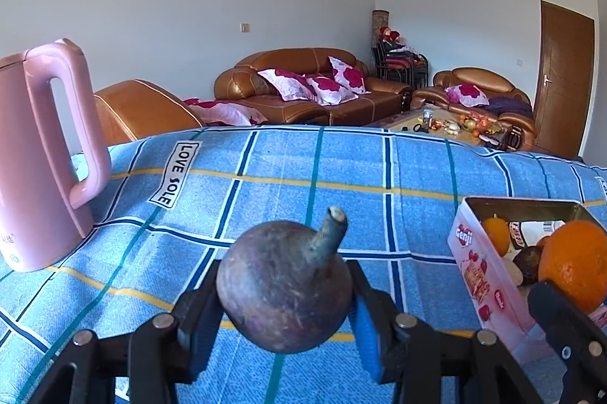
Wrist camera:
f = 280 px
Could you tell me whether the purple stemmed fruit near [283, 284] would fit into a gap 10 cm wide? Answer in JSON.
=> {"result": true}
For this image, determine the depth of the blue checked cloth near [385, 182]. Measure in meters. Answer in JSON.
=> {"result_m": 0.281}
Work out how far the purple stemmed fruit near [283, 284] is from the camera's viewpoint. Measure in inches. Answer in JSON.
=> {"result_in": 3.2}
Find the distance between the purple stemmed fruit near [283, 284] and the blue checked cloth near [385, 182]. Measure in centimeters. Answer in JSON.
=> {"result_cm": 23.0}
